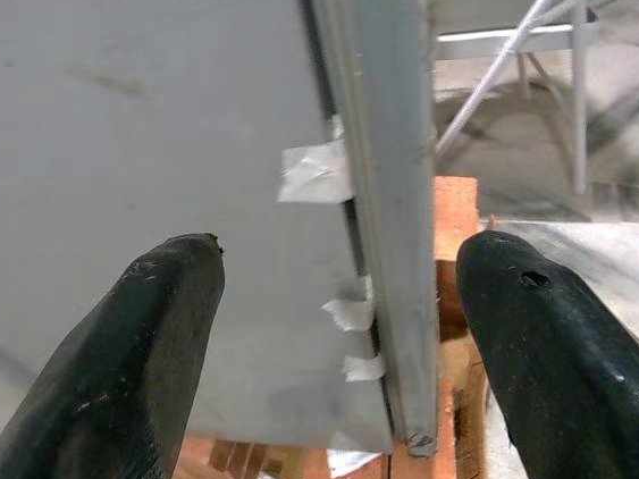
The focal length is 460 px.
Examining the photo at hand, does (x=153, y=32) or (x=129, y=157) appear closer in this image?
(x=153, y=32)

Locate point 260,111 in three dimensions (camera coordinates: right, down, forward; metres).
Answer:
(-0.026, -0.057, 0.207)

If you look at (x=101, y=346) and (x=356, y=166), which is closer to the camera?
(x=101, y=346)

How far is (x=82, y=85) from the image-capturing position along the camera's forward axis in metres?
0.210

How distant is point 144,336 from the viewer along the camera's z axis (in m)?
0.064

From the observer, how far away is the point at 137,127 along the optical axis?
22.4 centimetres

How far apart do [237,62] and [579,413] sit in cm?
17.4

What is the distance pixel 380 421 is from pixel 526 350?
1.550ft

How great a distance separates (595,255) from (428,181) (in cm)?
91.9

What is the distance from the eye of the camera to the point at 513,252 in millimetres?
86

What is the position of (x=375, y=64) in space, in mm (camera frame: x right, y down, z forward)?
(22, -69, 180)

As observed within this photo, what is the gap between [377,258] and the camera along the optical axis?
0.279 m

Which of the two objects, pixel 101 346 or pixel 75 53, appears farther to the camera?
pixel 75 53

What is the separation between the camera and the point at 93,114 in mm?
222

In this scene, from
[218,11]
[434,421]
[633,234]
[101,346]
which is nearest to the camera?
[101,346]

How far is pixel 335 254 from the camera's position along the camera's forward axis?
28.0 centimetres

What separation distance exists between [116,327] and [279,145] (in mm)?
165

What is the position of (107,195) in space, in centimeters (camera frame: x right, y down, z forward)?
(-12.3, -2.5, 26.7)

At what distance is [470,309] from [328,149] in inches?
5.31

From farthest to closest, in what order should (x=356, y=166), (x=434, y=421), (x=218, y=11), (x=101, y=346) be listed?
1. (x=434, y=421)
2. (x=356, y=166)
3. (x=218, y=11)
4. (x=101, y=346)

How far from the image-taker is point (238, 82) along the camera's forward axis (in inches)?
7.73

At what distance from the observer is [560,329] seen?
6.6 cm

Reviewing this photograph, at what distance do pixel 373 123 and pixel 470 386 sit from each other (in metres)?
0.705
